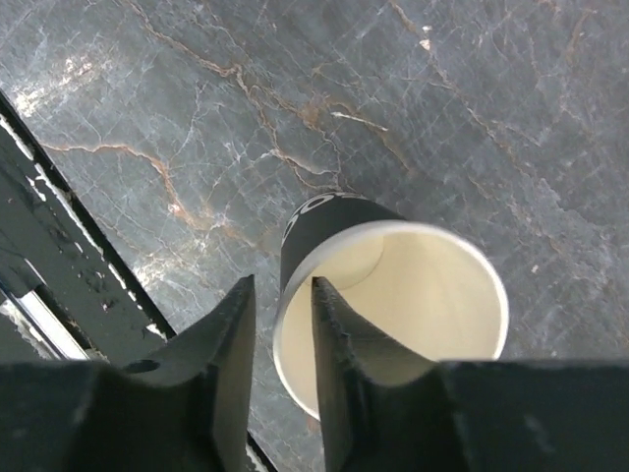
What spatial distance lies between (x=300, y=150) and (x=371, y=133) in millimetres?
42

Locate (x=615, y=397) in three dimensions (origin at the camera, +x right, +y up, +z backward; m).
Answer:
(0.023, -0.012, -0.033)

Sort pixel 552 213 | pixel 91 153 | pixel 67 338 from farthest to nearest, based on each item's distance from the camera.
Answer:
1. pixel 552 213
2. pixel 67 338
3. pixel 91 153

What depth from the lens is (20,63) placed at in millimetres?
204

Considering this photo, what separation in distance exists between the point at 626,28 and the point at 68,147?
0.318m

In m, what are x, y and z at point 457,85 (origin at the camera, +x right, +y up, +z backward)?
(0.080, 0.085, -0.245)

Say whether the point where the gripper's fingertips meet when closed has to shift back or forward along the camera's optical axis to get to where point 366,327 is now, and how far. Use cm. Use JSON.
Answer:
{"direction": "back", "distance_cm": 5.2}

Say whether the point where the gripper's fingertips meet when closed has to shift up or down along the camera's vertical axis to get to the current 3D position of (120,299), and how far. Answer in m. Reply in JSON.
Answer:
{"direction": "down", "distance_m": 0.021}

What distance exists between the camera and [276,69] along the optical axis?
8.89 inches

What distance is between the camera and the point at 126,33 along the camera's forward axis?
0.683ft

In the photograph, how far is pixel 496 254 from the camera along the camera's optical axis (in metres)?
0.283

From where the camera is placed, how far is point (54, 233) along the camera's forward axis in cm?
23.1

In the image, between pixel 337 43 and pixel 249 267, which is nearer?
pixel 337 43

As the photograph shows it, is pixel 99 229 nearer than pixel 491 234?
Yes

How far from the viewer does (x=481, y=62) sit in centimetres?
24.3

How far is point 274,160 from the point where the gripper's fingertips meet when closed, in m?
0.110

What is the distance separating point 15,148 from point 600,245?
0.361 metres

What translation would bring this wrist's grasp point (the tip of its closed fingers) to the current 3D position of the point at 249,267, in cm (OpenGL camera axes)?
(-2.9, -0.2, -10.8)

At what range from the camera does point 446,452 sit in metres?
0.036

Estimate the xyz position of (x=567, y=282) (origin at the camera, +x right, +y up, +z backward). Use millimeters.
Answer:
(172, -32, -298)

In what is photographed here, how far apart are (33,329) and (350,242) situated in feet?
0.690

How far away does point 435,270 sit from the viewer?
199mm

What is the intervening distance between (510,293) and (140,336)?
24.4 centimetres

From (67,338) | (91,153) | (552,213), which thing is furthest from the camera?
(552,213)

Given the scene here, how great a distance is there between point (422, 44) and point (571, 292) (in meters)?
0.197

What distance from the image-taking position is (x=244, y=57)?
221mm

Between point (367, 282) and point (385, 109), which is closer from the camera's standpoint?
point (385, 109)
